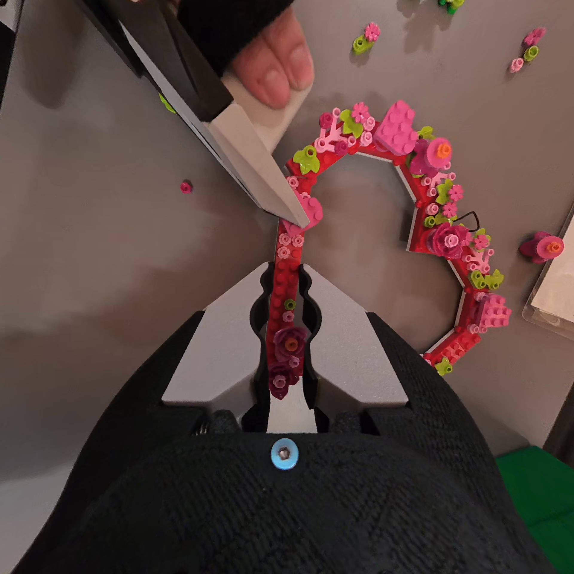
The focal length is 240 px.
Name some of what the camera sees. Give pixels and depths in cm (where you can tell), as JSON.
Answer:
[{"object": "small magenta round stud", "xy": [185, 187], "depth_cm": 17.0}, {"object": "clear-edged sheet", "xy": [556, 292]}, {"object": "pink heart-shaped brick", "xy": [310, 211]}]

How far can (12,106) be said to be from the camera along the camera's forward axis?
160 millimetres

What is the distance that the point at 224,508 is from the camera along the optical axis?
43 mm

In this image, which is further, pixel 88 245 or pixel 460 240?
pixel 88 245

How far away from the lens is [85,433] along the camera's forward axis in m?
0.20

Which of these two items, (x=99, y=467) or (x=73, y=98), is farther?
(x=73, y=98)

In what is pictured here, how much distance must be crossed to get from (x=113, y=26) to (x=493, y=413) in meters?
0.34

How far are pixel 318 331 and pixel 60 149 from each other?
0.21m

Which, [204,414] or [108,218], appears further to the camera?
[108,218]

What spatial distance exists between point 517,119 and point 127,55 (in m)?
0.25

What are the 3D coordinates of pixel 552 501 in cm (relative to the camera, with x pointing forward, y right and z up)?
(17.0, 18.7, -15.1)

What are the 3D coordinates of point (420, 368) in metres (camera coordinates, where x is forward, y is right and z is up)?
(0.073, 0.040, -0.025)

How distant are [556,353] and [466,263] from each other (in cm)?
12.6

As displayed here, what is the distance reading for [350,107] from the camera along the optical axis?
0.552ft

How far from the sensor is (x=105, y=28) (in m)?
0.09

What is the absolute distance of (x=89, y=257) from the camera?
0.18m

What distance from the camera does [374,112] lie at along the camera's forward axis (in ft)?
0.56

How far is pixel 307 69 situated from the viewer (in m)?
0.10
